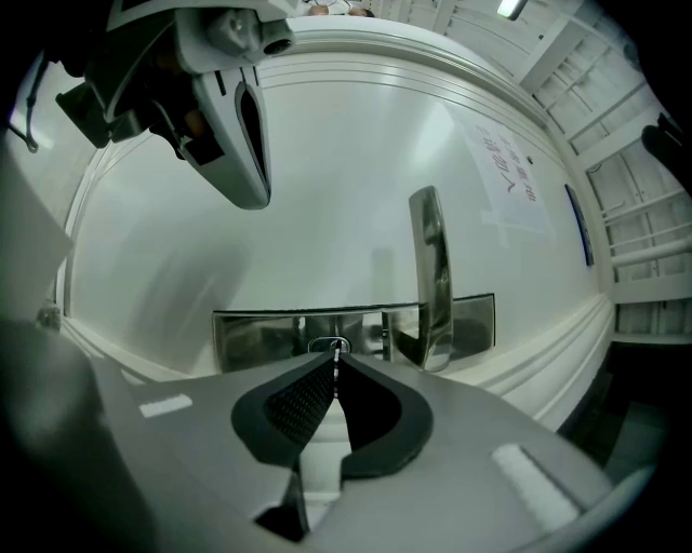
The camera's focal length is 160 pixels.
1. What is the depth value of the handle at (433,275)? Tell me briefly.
The camera is separated from the handle at (433,275) by 9.6cm.
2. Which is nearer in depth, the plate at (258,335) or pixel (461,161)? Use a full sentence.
The nearer to the camera, of the plate at (258,335) and pixel (461,161), is the plate at (258,335).
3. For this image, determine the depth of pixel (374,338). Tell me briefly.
Pixel (374,338) lies at roughly 13.8cm from the camera.
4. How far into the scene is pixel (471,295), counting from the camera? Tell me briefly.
From the lens, pixel (471,295) is about 16.2cm away.
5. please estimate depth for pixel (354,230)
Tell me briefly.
Pixel (354,230) appears at a camera distance of 16.6cm.
